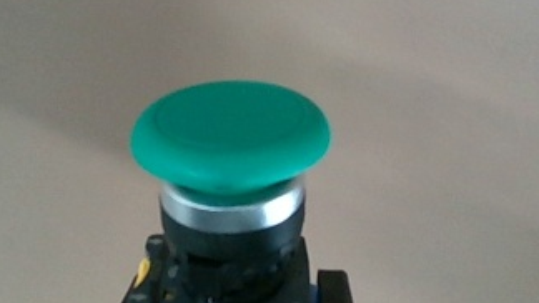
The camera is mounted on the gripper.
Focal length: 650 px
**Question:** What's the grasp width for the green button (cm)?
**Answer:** Approximately 3.9 cm.

